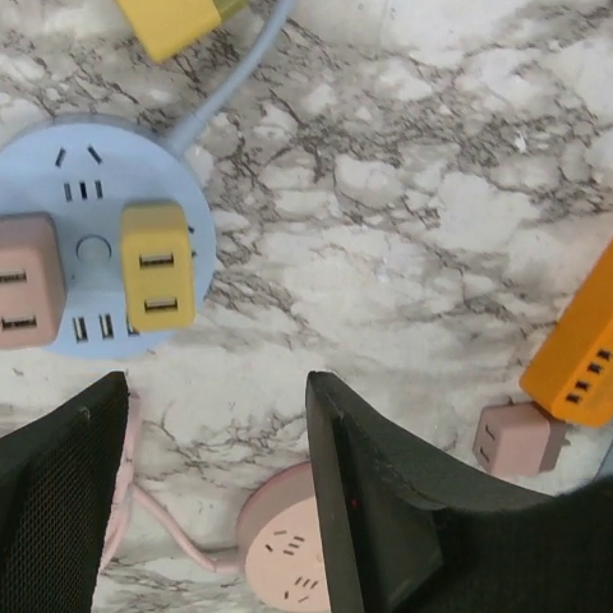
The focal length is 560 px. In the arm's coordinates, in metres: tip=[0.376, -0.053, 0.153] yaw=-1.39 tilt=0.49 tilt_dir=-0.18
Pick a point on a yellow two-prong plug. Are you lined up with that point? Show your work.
Yellow two-prong plug: at (153, 243)
Spot straight below the gripper: (189, 291)
Offset right in the picture ≈ -0.012 m
Offset up in the picture ≈ 0.019 m
Picture right, in the arm's axes = (cos(yaw), sin(yaw)) = (cos(-1.39), sin(-1.39)) = (0.180, -0.984)
Picture up, in the arm's axes = (-sin(yaw), cos(yaw)) = (0.984, 0.180)
Move = offset right × picture right + offset up × picture up = -0.012 × (0.180, -0.984) + 0.019 × (0.984, 0.180) = (0.017, 0.015) m
Goal = tip + move = (0.376, -0.053) + (0.017, 0.015) = (0.393, -0.038) m
Length of the move = √(0.017² + 0.015²) = 0.023 m
Lined up (within 0.02 m)? 0.023 ≥ 0.02, so no
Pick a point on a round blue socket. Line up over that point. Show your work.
Round blue socket: at (82, 165)
Spot straight below the gripper: (189, 291)
Offset right in the picture ≈ -0.037 m
Offset up in the picture ≈ 0.040 m
Picture right, in the arm's axes = (cos(yaw), sin(yaw)) = (cos(-1.39), sin(-1.39)) = (0.180, -0.984)
Picture up, in the arm's axes = (-sin(yaw), cos(yaw)) = (0.984, 0.180)
Move = offset right × picture right + offset up × picture up = -0.037 × (0.180, -0.984) + 0.040 × (0.984, 0.180) = (0.033, 0.044) m
Goal = tip + move = (0.376, -0.053) + (0.033, 0.044) = (0.409, -0.009) m
Length of the move = √(0.033² + 0.044²) = 0.055 m
Already lined up (within 0.02 m)? 0.055 ≥ 0.02, so no
